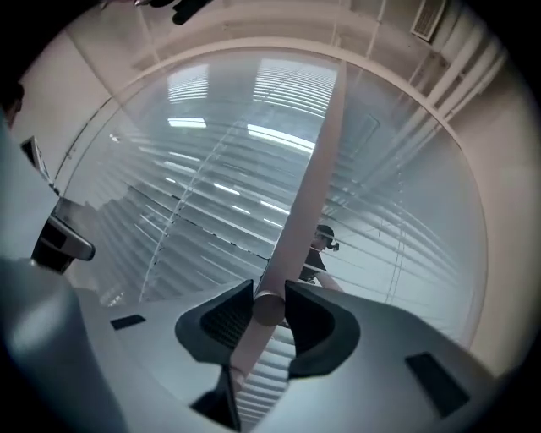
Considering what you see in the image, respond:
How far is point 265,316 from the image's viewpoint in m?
0.09

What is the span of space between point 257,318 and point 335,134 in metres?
0.24

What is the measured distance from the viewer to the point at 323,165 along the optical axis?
147 mm

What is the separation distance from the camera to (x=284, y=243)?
0.12m

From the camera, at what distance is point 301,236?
0.386 feet

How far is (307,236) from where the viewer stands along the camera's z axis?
0.12 meters

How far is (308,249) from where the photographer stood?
4.53 inches

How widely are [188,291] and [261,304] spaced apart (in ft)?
0.36

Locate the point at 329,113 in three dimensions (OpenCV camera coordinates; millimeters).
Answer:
(94, -166, 161)

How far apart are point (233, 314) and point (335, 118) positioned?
267mm

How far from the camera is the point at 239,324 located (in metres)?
0.08

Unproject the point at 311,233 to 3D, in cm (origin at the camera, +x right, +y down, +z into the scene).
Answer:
(3.9, 1.6, 11.9)

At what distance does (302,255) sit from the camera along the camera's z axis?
113 mm

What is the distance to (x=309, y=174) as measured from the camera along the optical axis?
0.14 m

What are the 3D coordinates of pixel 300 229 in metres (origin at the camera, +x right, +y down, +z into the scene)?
(0.028, 0.012, 0.119)
